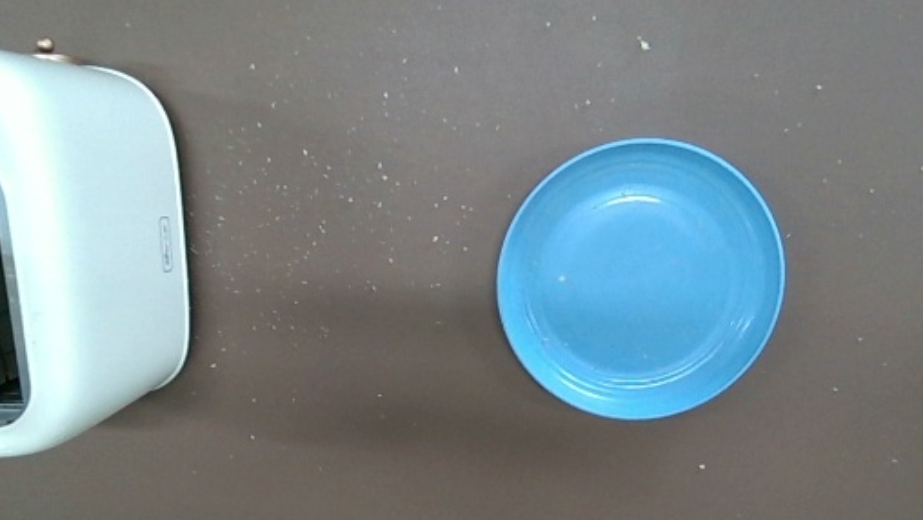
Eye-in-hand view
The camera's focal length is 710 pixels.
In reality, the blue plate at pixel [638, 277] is 0.197 m wide.
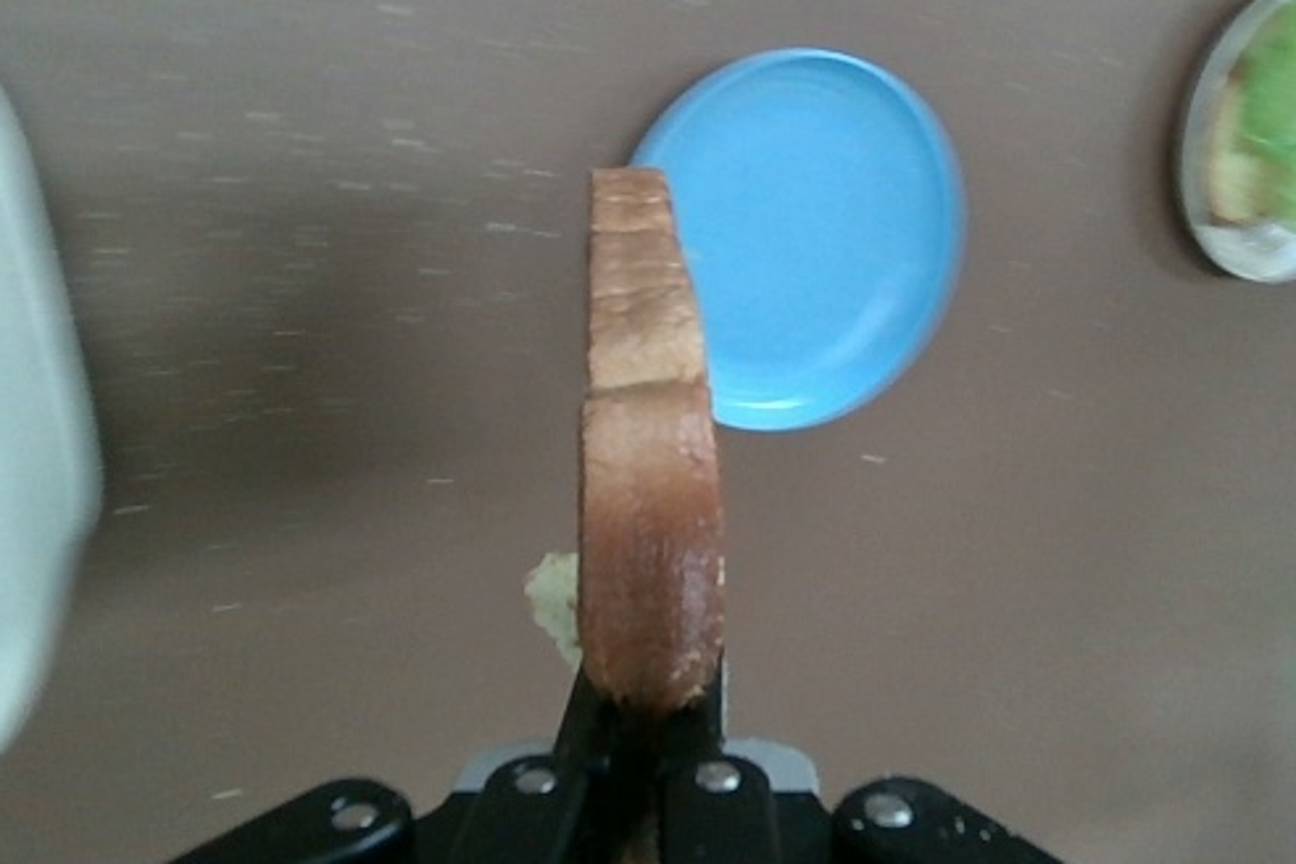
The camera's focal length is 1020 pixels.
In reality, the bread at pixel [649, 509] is 0.018 m wide.
